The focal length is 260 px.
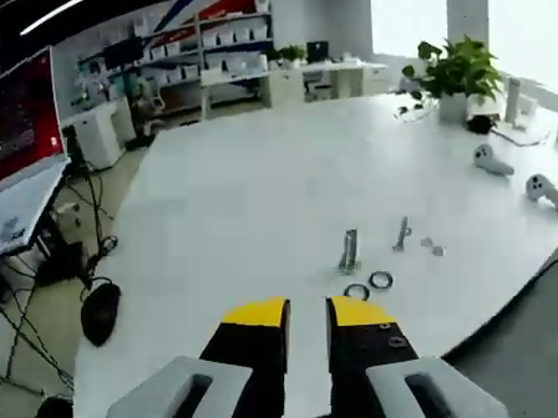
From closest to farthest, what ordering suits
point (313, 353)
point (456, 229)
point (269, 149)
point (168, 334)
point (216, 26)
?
point (313, 353) < point (168, 334) < point (456, 229) < point (269, 149) < point (216, 26)

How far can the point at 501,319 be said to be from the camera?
231 mm

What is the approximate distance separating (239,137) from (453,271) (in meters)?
0.747

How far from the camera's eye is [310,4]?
3.859 metres

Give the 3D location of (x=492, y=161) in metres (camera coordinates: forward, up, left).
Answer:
(0.495, 0.107, -0.537)

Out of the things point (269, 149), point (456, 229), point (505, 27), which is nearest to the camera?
point (456, 229)

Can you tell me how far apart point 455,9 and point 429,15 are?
1.522 ft

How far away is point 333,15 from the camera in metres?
3.836

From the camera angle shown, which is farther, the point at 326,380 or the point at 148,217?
the point at 148,217

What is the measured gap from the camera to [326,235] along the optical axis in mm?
425

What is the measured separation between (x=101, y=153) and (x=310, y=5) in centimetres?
444.7

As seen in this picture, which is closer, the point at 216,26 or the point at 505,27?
the point at 505,27

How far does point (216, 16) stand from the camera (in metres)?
3.740

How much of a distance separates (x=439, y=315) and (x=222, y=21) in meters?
5.093

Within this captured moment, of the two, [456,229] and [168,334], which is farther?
[456,229]

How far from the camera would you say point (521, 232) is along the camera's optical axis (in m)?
0.333

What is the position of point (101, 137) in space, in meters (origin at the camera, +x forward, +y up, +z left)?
(2.844, 0.867, 2.406)

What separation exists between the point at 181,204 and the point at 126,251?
167 mm

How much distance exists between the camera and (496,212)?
0.392 metres

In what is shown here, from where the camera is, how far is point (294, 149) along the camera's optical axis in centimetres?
72.4

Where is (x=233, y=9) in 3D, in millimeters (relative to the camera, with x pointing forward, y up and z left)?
(3733, 3583, 933)

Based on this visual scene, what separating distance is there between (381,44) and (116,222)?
3.814 meters

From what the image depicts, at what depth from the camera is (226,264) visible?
398 millimetres
